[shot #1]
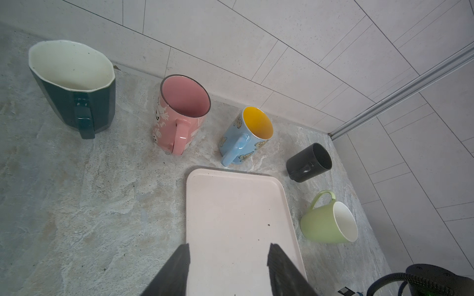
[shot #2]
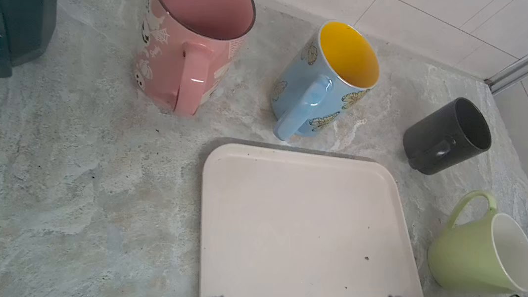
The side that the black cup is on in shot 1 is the right.
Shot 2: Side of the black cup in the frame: right.
